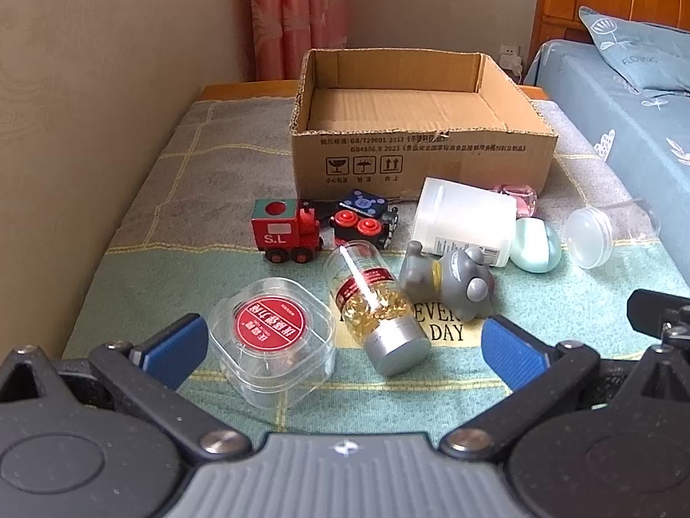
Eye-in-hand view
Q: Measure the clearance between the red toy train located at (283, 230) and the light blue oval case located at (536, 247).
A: About 0.159 m
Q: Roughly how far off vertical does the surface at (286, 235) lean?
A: About 3 deg
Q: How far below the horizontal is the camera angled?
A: About 48 deg
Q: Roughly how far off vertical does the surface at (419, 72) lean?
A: About 4 deg
